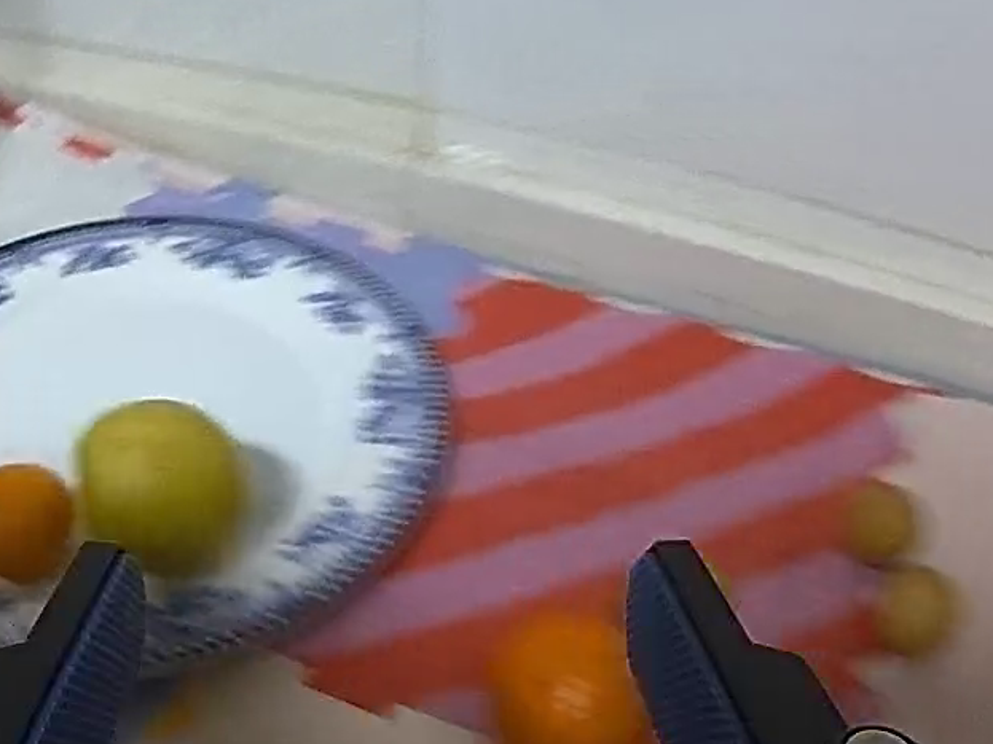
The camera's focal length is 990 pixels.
Measure the width of the yellow-green fruit at (x=163, y=489) from the image.
[A] 2.2 centimeters
[B] 3.1 centimeters
[C] 4.5 centimeters
-> C
What's the camera depth reading for the orange at (x=571, y=712)?
[A] 39.6 centimeters
[B] 21.1 centimeters
-> B
hey which is further back, the yellow-green fruit at (x=163, y=489) or the blue-rimmed plate
[A] the yellow-green fruit
[B] the blue-rimmed plate
-> B
